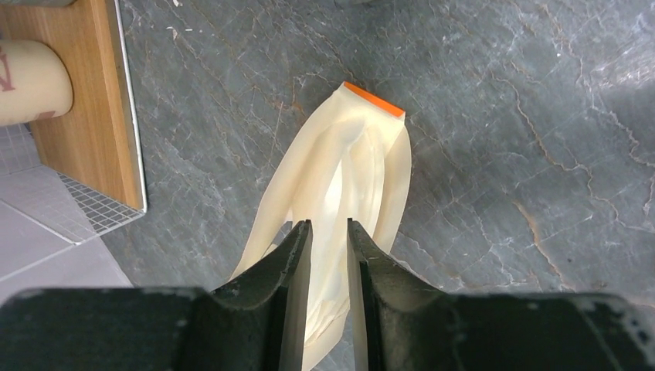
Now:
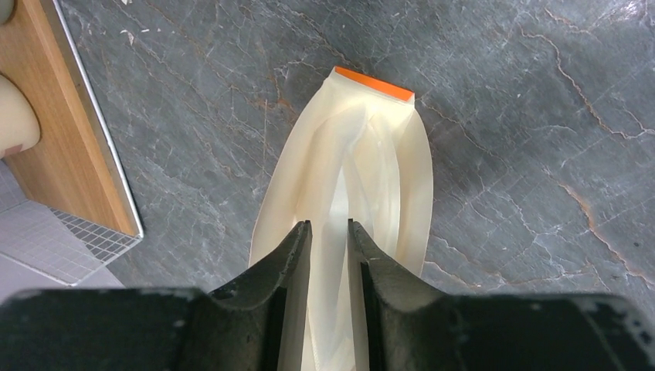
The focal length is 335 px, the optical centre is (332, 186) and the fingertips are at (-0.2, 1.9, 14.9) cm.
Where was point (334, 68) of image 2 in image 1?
[343, 83]
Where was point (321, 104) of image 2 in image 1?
[328, 111]
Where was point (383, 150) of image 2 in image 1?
[374, 154]
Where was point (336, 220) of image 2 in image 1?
[328, 215]
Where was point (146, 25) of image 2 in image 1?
[190, 25]
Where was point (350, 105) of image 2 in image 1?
[352, 115]
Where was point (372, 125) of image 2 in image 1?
[368, 133]
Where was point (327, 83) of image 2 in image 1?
[336, 94]
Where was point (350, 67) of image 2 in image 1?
[356, 84]
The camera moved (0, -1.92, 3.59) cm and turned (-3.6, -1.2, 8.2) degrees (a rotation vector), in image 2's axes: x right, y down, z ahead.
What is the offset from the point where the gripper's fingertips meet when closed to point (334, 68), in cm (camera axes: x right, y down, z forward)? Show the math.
Same point in image 1: (343, 83)
Lens distortion: small
Corrected for the turn = (343, 83) rotated by (3.6, 1.2, -8.2) degrees = (334, 58)
Shift in y = 58 - 68 = -10 px
Pixels from centre = 58 - 186 = -128 px
Depth = (focal length * move down - pixels from centre * move ahead) / shift = (335 * (-1.92) - (-128) * 3.59) / (-10) = (-643.2 - (-459.52)) / (-10) = -183.68 / (-10) = 18.4 cm
Right of the camera = (x - centre x) * depth / focal length = (334 - 332) * 18.4 / 335 = 0.1 cm
Down from the camera = (y - centre y) * depth / focal length = (68 - 186) * 18.4 / 335 = -6.5 cm
Offset = (right, down, depth) - fingertips = (0.1, -6.5, 18.4) - (-0.2, 1.9, 14.9) = (0.3, -8.4, 3.5) cm
Between the fingers? no
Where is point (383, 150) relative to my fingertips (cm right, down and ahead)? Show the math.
Same point in image 1: (374, 154)
Lens distortion: small
Corrected for the turn = (374, 154) rotated by (3.6, 1.2, -8.2) degrees = (375, 126)
Shift in y = 126 - 150 = -24 px
Pixels from centre = 126 - 186 = -60 px
Depth = (focal length * move down - pixels from centre * move ahead) / shift = (335 * (-1.92) - (-60) * 3.59) / (-24) = (-643.2 - (-215.4)) / (-24) = -427.8 / (-24) = 17.8 cm
Right of the camera = (x - centre x) * depth / focal length = (383 - 332) * 17.8 / 335 = 2.7 cm
Down from the camera = (y - centre y) * depth / focal length = (150 - 186) * 17.8 / 335 = -1.9 cm
Offset = (right, down, depth) - fingertips = (2.7, -1.9, 17.8) - (-0.2, 1.9, 14.9) = (2.9, -3.8, 2.9) cm
Between the fingers? no
